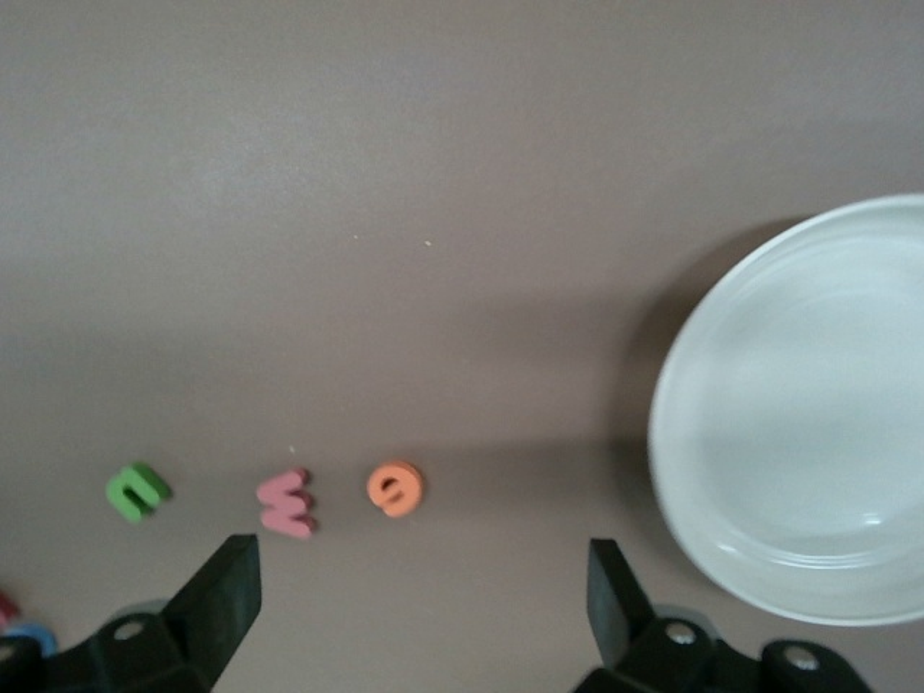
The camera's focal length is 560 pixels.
[request] Estimate the distance from the fingertips to the round cream-beige plate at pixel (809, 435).
[reply] 8.1 inches.
